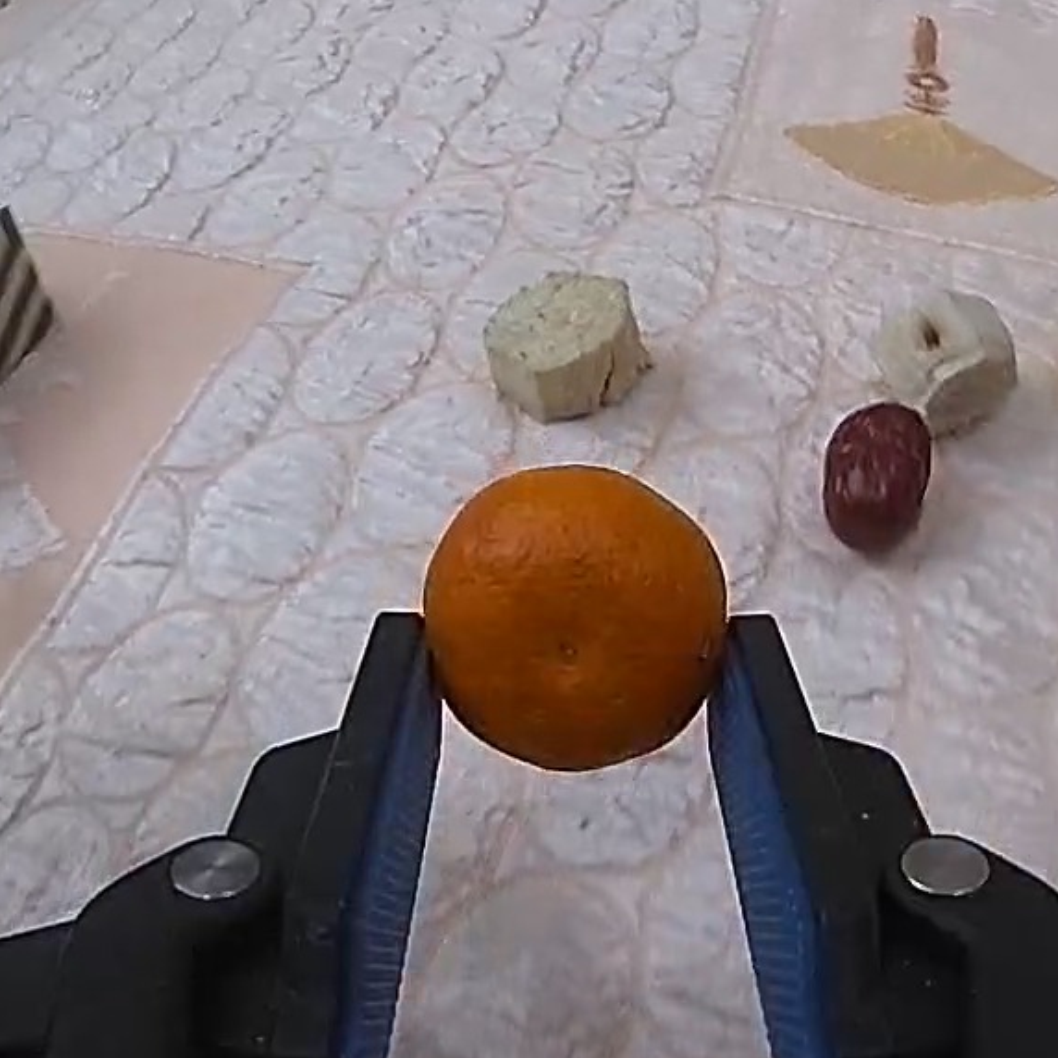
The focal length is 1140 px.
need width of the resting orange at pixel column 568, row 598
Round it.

3 cm

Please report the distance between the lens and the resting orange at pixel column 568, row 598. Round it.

11 cm

